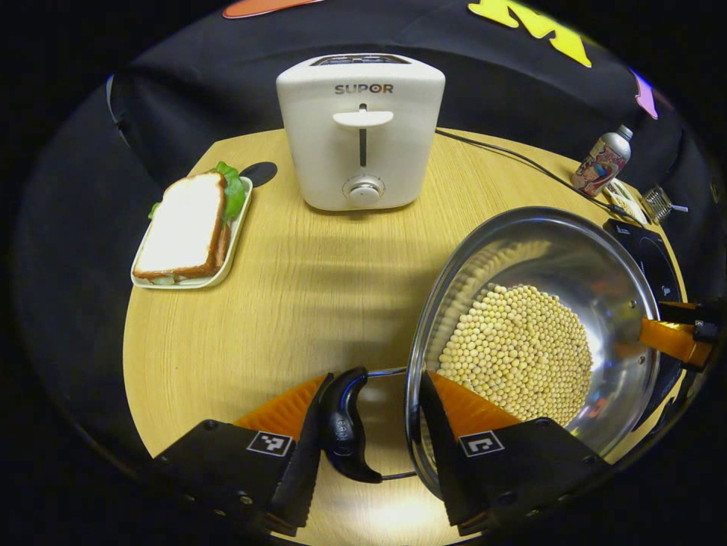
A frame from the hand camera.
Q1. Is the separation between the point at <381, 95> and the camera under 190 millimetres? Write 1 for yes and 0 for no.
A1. 1

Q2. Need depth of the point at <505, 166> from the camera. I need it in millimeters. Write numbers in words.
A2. Two hundred eighty-three millimetres

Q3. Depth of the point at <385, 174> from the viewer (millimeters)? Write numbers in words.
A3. One hundred eighty millimetres

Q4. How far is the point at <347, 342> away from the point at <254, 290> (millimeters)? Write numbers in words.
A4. Ninety-six millimetres

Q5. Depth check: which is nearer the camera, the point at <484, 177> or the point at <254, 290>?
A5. The point at <254, 290>

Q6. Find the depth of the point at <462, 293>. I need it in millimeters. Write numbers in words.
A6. One hundred fifty-nine millimetres

